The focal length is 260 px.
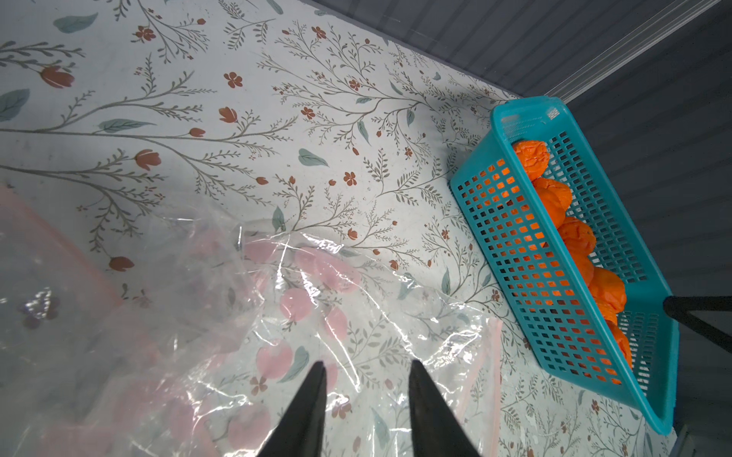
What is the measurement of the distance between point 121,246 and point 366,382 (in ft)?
0.67

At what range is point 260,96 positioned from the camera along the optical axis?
0.845 feet

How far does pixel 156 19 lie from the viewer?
22.8 cm

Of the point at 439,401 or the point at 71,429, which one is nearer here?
the point at 439,401

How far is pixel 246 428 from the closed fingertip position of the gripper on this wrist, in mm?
136

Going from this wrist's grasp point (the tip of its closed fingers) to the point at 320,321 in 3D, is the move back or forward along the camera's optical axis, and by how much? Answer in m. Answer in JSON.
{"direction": "forward", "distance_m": 0.124}

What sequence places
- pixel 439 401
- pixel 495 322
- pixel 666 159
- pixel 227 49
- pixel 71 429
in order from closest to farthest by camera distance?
pixel 439 401
pixel 71 429
pixel 227 49
pixel 495 322
pixel 666 159

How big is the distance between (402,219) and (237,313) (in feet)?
0.62

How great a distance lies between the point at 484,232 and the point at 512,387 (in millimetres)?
178

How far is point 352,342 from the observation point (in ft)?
0.75

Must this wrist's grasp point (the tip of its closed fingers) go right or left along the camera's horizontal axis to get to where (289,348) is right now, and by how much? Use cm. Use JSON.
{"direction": "left", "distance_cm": 6.0}

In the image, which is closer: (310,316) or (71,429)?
(71,429)

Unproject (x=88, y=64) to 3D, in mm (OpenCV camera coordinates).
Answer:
(-207, -114, 192)

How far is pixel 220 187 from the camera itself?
0.697ft

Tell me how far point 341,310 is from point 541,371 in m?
0.30

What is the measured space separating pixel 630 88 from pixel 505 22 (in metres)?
0.36

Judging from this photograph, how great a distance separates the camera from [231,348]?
18.2 centimetres

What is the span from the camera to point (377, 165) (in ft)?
1.02

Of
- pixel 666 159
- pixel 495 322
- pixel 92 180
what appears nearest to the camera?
pixel 92 180

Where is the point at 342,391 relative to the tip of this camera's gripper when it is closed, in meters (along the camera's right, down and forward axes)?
(-0.020, 0.075, 0.116)

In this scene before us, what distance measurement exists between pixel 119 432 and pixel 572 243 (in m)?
0.50

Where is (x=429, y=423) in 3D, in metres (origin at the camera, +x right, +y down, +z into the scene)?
(0.016, 0.047, 0.067)

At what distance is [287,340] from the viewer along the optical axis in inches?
7.96

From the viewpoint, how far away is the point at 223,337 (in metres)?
0.18

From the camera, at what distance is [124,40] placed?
210 millimetres

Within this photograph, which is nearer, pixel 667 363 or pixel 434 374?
pixel 434 374

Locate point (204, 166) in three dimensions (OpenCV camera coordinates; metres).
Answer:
(-0.133, -0.047, 0.211)
